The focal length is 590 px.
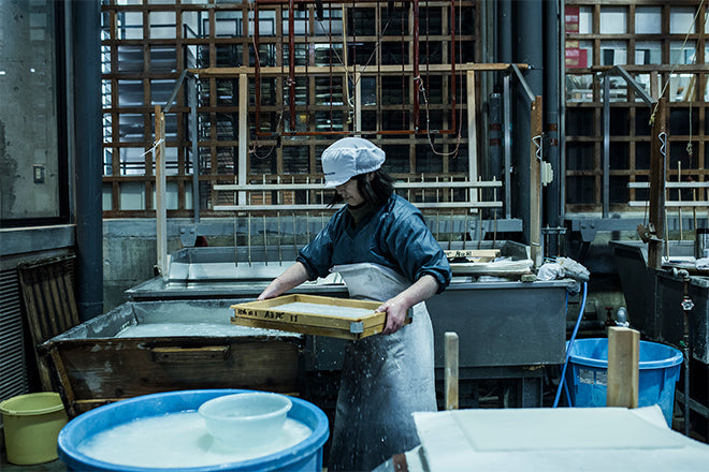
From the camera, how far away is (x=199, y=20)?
534cm

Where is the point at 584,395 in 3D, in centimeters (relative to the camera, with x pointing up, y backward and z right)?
(-92, -344, 133)

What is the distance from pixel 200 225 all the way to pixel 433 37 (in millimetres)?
2633

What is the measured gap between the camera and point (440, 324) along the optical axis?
328 cm

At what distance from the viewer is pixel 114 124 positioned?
17.3ft

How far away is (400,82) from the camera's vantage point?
532cm

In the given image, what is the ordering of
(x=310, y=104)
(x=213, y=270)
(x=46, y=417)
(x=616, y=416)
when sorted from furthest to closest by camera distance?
(x=310, y=104) > (x=213, y=270) > (x=46, y=417) > (x=616, y=416)

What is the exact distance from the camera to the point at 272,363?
255cm

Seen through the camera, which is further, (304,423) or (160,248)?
(160,248)

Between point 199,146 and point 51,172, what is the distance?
124 cm

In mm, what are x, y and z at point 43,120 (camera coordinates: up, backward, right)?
(863, -4445, -2324)

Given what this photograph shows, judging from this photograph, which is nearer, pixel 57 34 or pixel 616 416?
pixel 616 416

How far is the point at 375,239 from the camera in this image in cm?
248

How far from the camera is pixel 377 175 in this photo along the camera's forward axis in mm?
2490

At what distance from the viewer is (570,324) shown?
17.1 feet

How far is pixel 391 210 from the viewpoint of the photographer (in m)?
2.46

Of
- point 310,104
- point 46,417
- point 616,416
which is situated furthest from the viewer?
point 310,104

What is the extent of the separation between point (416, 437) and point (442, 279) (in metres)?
0.71

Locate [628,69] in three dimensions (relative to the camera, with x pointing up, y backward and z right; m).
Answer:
(1.46, -5.21, 2.41)

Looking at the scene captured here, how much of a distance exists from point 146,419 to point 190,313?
1.64m

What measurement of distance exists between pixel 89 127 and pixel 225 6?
5.55 ft

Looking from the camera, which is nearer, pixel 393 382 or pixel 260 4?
pixel 393 382

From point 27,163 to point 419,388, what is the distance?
3.34m
